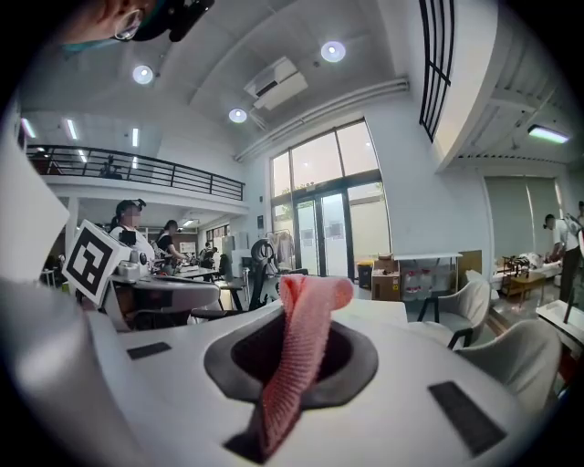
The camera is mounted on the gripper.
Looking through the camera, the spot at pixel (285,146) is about 4.26 m away.
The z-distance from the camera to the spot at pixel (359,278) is 2.88 m.
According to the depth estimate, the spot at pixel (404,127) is 2.21 m from the camera.
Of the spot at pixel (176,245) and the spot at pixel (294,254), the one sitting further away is the spot at pixel (176,245).
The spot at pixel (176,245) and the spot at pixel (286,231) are 6.11 m apart.
